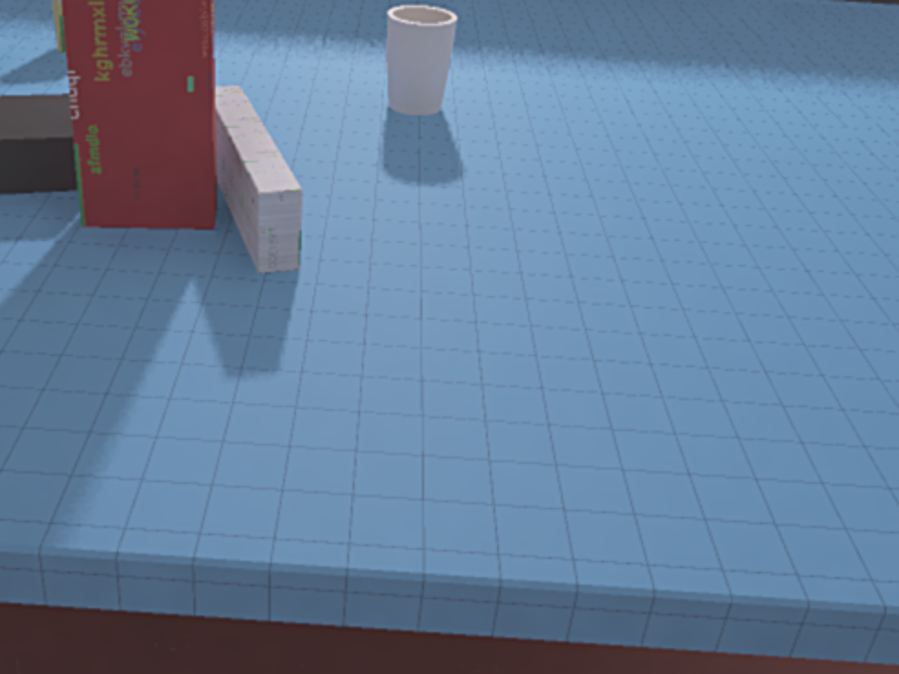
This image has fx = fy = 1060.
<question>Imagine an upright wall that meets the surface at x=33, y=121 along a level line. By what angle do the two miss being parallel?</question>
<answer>90 deg.</answer>
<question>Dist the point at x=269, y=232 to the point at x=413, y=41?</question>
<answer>11 inches.</answer>
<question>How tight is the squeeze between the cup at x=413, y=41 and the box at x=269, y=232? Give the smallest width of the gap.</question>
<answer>6 inches.</answer>
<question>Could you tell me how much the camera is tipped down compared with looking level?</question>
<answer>32 deg.</answer>
